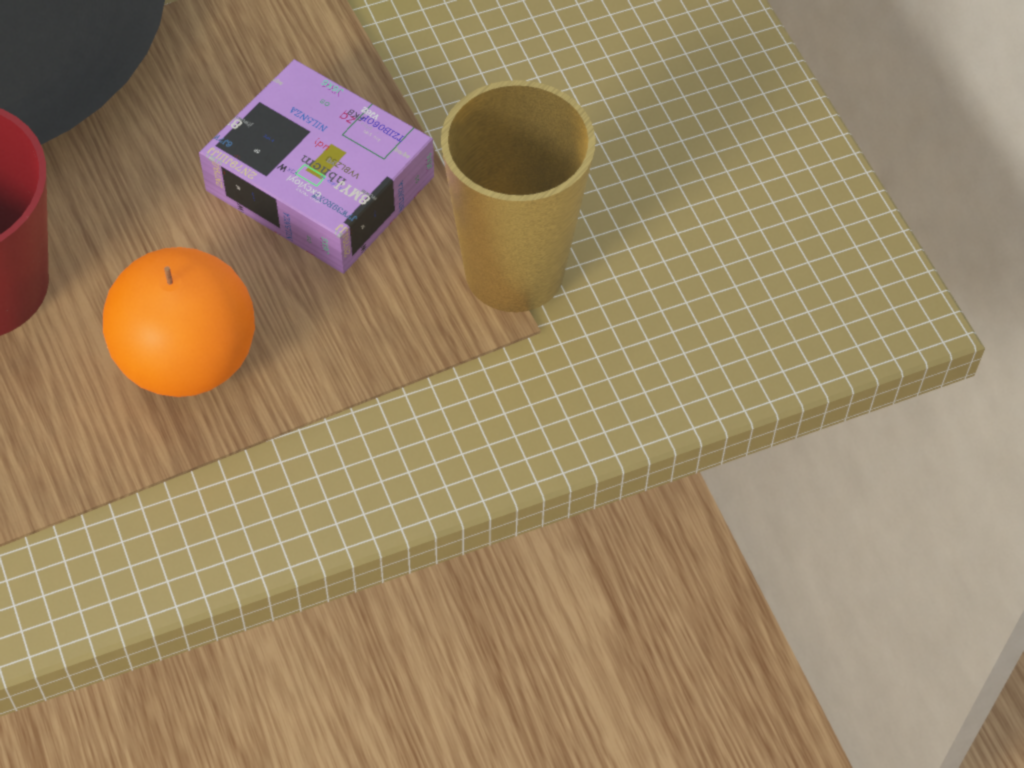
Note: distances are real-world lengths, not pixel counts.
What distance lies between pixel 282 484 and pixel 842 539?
70.7 cm

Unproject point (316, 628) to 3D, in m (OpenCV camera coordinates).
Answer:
(-0.166, 0.207, 1.690)

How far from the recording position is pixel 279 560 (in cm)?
85.3

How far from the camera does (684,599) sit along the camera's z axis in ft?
5.608

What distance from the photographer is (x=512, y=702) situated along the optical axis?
1657 mm

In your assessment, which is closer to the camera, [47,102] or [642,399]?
[642,399]

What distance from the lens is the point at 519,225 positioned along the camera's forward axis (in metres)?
0.850

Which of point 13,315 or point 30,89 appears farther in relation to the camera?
point 30,89

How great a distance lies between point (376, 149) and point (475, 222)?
9.5cm

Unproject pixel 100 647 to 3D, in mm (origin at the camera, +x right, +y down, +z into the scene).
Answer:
(-171, 110, 830)

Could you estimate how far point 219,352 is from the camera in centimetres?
85.6

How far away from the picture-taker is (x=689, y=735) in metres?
1.643

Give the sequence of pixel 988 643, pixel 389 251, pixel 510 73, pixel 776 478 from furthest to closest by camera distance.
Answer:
pixel 776 478 > pixel 988 643 > pixel 510 73 > pixel 389 251

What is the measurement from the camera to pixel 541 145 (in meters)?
0.891

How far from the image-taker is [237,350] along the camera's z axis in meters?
0.864

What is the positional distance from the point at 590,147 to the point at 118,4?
29.0 centimetres

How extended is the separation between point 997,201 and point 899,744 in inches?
22.14
